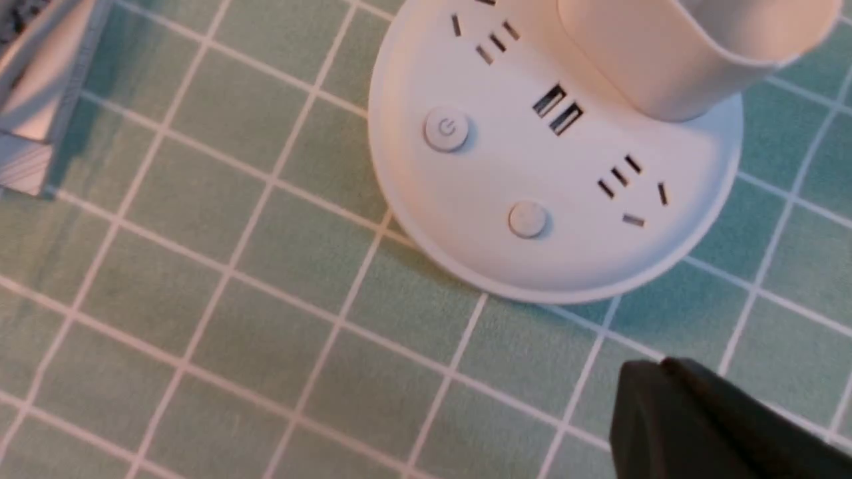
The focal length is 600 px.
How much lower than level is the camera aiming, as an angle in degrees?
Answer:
86
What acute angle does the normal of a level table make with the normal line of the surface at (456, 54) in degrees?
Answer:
2
